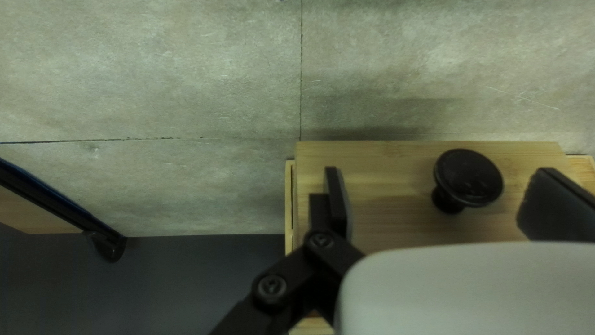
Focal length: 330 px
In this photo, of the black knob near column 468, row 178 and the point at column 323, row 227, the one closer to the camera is the point at column 323, row 227.
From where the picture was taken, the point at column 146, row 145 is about 12.8 inches away.
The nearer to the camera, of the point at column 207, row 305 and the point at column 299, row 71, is the point at column 299, row 71.
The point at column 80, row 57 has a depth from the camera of 9.0 inches.
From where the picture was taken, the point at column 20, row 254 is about 23.2 inches away.
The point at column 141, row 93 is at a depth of 10.3 inches.
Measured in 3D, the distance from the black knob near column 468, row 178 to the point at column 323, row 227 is 3.1 inches.
